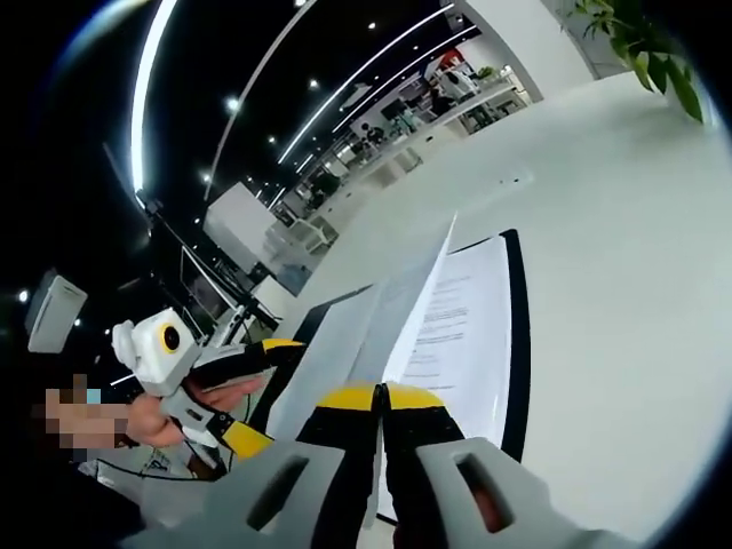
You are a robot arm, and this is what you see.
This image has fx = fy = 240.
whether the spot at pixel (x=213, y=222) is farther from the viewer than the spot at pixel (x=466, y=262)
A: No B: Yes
B
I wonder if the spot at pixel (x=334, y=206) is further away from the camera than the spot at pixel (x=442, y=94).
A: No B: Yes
A
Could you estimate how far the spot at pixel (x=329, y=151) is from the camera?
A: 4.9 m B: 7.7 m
A
